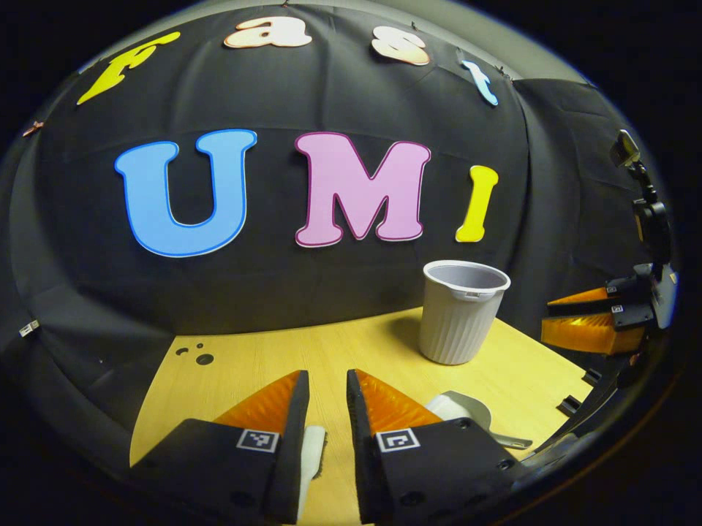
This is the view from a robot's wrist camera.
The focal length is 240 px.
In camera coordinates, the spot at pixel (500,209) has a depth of 764 mm.
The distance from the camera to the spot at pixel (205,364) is 482 mm.
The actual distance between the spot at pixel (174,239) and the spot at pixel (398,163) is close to 557 mm.
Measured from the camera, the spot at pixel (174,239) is 387 mm away.
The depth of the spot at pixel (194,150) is 341 mm.
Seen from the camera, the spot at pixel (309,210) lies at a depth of 492 mm.
